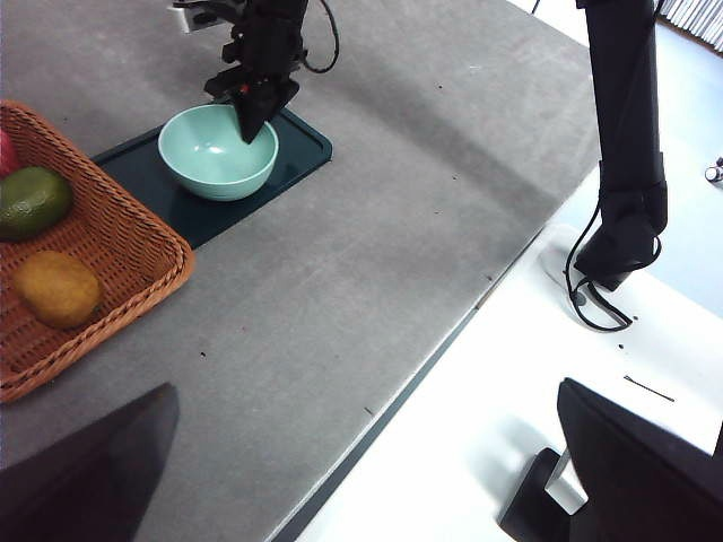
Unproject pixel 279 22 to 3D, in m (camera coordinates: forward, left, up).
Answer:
(0.498, 0.087, 0.241)

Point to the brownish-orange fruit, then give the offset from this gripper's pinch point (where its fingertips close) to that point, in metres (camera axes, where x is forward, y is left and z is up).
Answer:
(60,288), offset (0.294, 0.251, 0.016)

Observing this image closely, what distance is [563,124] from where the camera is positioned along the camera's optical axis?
80.8cm

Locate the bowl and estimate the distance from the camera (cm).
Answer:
(216, 153), 59.5 cm

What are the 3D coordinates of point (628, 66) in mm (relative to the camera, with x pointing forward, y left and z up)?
(458, -230, 183)

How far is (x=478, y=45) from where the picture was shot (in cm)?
89.6

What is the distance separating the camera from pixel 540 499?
0.43 metres

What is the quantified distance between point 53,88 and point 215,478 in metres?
0.51

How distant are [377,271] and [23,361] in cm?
33.3

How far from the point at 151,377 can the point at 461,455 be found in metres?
0.28

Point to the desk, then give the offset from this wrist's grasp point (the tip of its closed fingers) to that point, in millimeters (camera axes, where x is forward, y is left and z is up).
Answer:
[395, 226], offset (485, -30, 83)

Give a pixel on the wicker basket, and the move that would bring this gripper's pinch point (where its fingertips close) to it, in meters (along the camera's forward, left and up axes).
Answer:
(125, 242), offset (0.360, 0.230, 0.057)

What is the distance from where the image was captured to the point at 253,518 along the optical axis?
397mm

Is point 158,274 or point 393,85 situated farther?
point 393,85

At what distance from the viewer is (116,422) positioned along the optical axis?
0.10m

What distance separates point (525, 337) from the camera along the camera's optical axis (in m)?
0.55

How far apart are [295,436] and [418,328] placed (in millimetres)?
167

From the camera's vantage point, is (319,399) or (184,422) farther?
(319,399)

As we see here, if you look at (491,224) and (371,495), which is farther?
(491,224)

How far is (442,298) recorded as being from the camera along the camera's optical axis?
0.56 m

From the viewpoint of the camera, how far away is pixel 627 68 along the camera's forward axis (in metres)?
0.46
